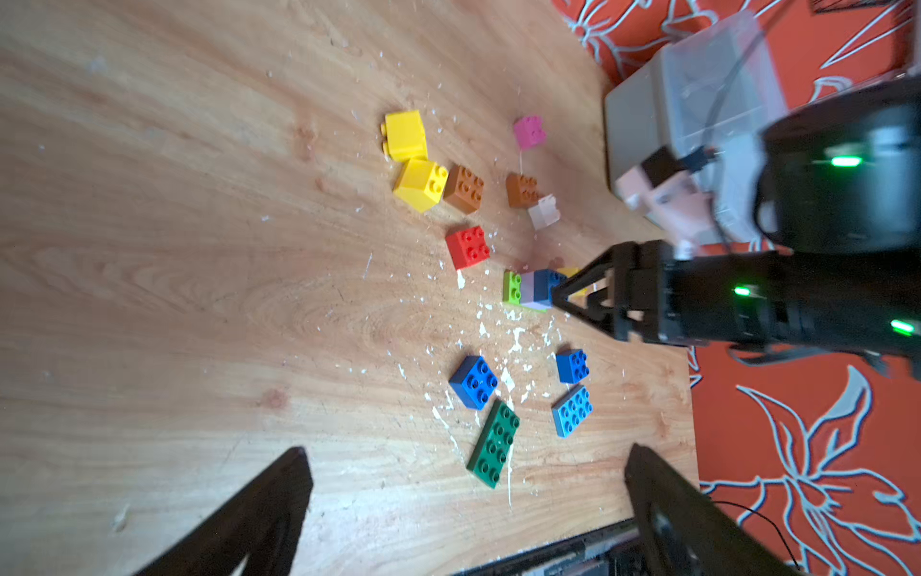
When the pink brick at <529, 133> is moved to the blue brick at <475, 380>, is the motion up or down in the image?
A: down
B: up
A: down
Is the blue brick at <475, 380> skinnier than 2 centimetres?
A: Yes
B: No
B: No
